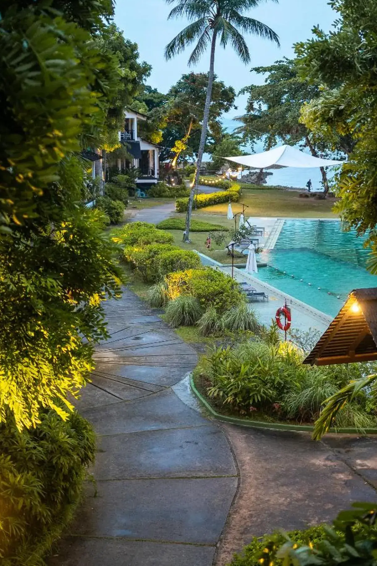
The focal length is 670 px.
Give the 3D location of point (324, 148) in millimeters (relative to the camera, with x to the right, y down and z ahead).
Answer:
(10539, -10390, 50815)

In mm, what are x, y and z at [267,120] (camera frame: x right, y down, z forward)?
(5610, -11580, 46676)

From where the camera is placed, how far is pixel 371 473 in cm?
889

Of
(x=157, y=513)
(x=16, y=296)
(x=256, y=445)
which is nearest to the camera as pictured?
(x=16, y=296)

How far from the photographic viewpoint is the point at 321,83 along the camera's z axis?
27.3ft

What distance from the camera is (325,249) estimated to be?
28.4 m

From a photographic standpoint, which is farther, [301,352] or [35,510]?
[301,352]

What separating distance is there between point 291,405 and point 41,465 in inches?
189

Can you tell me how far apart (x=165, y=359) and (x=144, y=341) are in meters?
1.34

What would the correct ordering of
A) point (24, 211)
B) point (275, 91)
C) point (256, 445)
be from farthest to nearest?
point (275, 91), point (256, 445), point (24, 211)

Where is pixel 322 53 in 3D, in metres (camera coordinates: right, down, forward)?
(1.47, -2.52, 7.13)

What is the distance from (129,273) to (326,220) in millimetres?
17178

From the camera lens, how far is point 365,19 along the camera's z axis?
7.42 m

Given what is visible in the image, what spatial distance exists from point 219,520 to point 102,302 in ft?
31.3

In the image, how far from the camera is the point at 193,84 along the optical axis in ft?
139

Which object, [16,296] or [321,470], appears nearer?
[16,296]

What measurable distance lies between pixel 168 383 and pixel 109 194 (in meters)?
27.1

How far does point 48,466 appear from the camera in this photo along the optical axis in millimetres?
7128

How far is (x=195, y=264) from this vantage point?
19715 mm

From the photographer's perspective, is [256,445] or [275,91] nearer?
[256,445]

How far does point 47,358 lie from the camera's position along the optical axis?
497 cm

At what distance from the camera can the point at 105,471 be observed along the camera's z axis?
9233mm

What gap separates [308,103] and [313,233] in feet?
79.9
